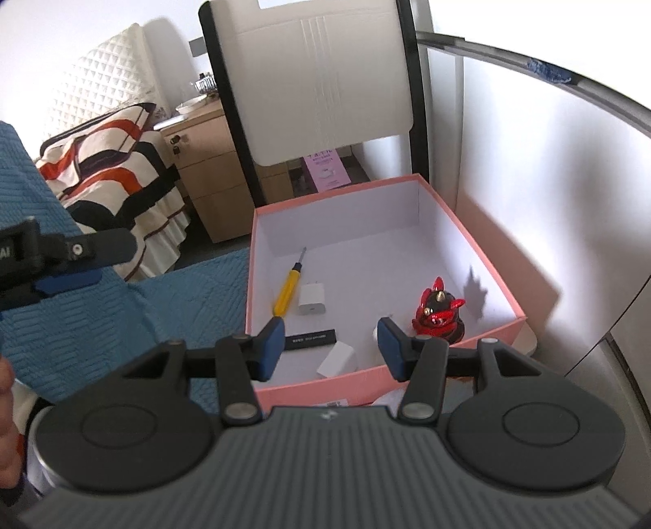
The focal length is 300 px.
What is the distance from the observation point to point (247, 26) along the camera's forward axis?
34.9cm

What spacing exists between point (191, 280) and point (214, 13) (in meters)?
0.511

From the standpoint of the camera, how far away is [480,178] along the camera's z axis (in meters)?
0.416

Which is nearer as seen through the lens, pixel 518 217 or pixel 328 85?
pixel 518 217

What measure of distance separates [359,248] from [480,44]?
41.4cm

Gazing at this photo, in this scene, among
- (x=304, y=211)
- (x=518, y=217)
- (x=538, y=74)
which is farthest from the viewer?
(x=304, y=211)

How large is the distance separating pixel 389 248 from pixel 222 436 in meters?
0.526

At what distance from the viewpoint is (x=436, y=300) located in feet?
1.146

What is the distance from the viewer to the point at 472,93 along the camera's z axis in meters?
0.351

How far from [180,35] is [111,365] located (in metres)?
1.363

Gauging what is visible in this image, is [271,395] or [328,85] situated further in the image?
[328,85]

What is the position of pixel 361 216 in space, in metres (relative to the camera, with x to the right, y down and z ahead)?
(0.064, -0.070, 0.557)

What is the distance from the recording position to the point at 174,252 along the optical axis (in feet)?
3.151

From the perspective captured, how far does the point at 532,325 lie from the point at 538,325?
14mm

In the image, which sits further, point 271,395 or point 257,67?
point 257,67

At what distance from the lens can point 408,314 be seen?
0.441 m

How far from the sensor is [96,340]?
452 millimetres

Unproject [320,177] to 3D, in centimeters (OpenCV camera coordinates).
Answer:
(-3.1, -35.2, 134.7)

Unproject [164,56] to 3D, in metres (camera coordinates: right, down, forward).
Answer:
(-0.763, -0.925, 1.021)

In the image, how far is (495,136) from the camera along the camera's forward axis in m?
0.341

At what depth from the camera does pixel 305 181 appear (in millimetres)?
1438

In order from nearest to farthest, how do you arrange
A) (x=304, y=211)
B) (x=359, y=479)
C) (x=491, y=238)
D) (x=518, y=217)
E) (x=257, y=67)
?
(x=359, y=479) < (x=518, y=217) < (x=257, y=67) < (x=491, y=238) < (x=304, y=211)

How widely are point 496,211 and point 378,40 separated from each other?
1.108 ft
